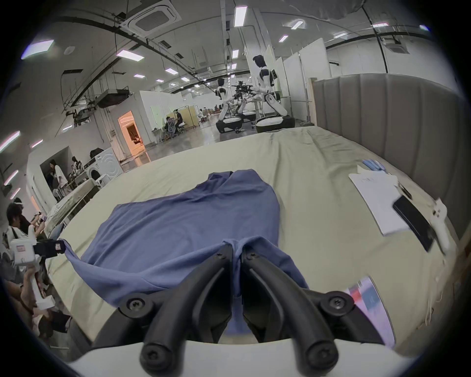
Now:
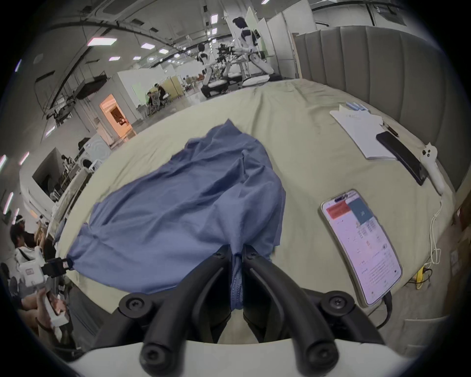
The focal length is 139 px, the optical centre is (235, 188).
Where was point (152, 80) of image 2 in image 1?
[171, 106]
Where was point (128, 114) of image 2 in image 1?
[144, 135]
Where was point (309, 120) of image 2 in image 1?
[329, 186]
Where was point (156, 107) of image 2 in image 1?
[171, 134]
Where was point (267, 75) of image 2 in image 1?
[281, 117]
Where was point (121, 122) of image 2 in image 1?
[136, 141]
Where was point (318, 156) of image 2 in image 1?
[338, 235]
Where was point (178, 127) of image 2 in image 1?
[191, 170]
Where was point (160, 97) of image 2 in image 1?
[176, 125]
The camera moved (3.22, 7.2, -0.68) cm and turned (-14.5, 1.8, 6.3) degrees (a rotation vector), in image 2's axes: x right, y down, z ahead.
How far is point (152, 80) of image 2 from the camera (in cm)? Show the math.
In image 1: (171, 106)
Lens distortion: too large to triangulate
Depth by eye ≈ 514.4 cm
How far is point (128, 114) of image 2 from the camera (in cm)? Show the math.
In image 1: (144, 135)
Lens distortion: too large to triangulate
Depth by eye ≈ 519.1 cm
